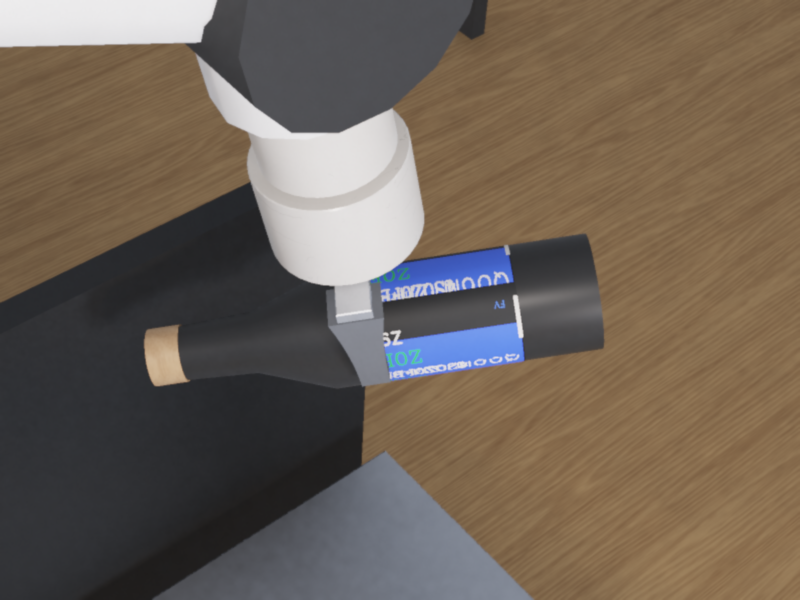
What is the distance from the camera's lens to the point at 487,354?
67.6 cm

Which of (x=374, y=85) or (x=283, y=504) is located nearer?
(x=374, y=85)

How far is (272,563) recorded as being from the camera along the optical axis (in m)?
0.91

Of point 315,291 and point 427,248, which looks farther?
point 427,248

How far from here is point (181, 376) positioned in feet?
2.28

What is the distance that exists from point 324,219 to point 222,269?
0.737ft

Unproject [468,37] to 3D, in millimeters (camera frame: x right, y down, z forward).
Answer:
(122, -469, 2412)

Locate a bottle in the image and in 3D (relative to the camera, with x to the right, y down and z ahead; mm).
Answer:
[420,320], at (10, 10, 667)

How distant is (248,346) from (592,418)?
3.937 feet

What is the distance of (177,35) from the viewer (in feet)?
1.53

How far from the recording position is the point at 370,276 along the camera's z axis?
2.015ft

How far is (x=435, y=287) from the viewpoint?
2.197 feet

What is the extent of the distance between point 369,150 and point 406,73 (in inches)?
2.34

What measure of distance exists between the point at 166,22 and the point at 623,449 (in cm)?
142.6

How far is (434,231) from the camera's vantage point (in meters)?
2.07

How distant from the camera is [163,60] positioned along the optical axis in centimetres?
233.0

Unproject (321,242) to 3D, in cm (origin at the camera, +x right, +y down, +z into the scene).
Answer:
(-3.4, -2.5, 59.4)

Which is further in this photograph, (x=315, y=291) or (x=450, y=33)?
(x=315, y=291)
